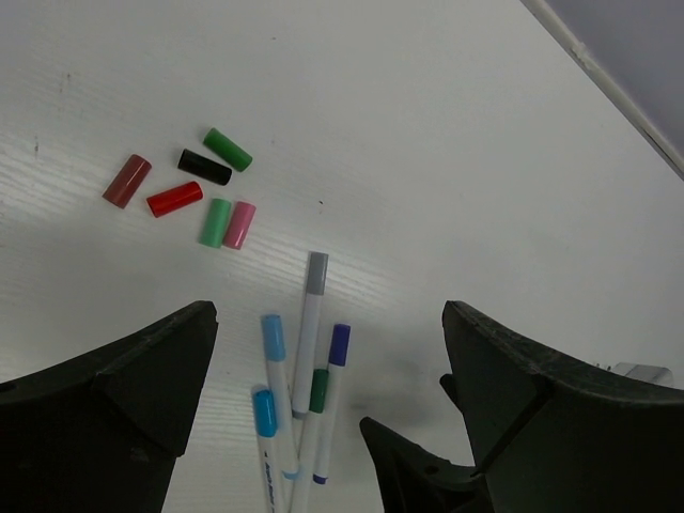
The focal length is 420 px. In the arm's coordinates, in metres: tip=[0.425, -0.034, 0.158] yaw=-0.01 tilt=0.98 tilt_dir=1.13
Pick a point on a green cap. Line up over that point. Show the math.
Green cap: pixel (217, 141)
Where the gripper would land: (220, 282)
Offset right in the image ~ -0.004 m
Offset up in the image ~ 0.087 m
Image right, in the arm's axes = (cos(yaw), sin(yaw)) = (cos(-0.01), sin(-0.01)) = (1.000, -0.010)
Image up, in the arm's axes = (-sin(yaw), cos(yaw)) = (0.010, 1.000)
Move = offset right * image right + offset up * image up = -0.004 * (1.000, -0.010) + 0.087 * (0.010, 1.000) = (-0.003, 0.087) m
New position = tip + move = (0.425, -0.034) + (-0.003, 0.087) = (0.422, 0.053) m
Distance to move = sqrt((-0.003)**2 + 0.087**2) = 0.087 m
Lined up before the move (within 0.02 m)? 0.087 >= 0.02, so no
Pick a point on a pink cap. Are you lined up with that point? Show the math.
Pink cap: pixel (243, 213)
Where the gripper would land: (220, 282)
Offset right in the image ~ 0.014 m
Offset up in the image ~ 0.044 m
Image right, in the arm's axes = (cos(yaw), sin(yaw)) = (cos(-0.01), sin(-0.01)) = (1.000, -0.010)
Image up, in the arm's axes = (-sin(yaw), cos(yaw)) = (0.010, 1.000)
Move = offset right * image right + offset up * image up = 0.014 * (1.000, -0.010) + 0.044 * (0.010, 1.000) = (0.014, 0.044) m
New position = tip + move = (0.425, -0.034) + (0.014, 0.044) = (0.439, 0.010) m
Distance to move = sqrt(0.014**2 + 0.044**2) = 0.046 m
Lined up (within 0.02 m)? 0.046 >= 0.02, so no
